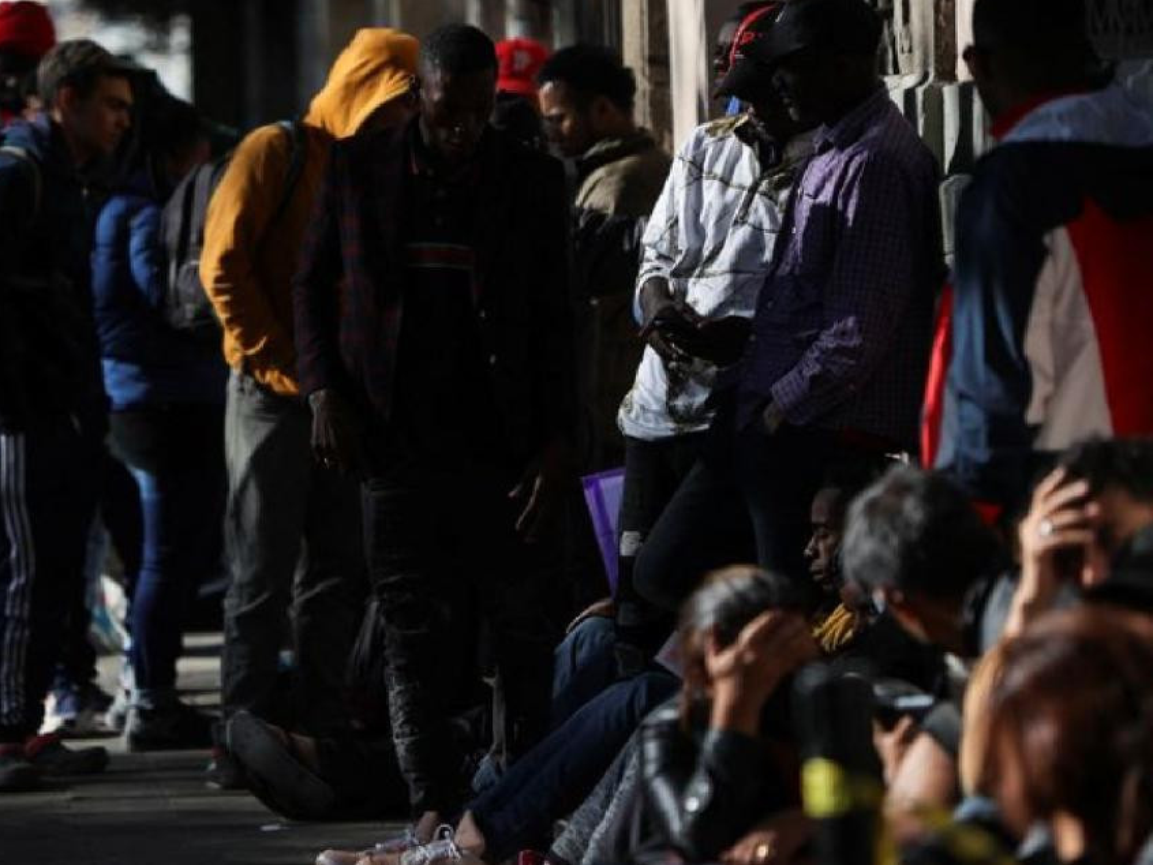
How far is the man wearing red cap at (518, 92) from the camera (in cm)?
1942.2
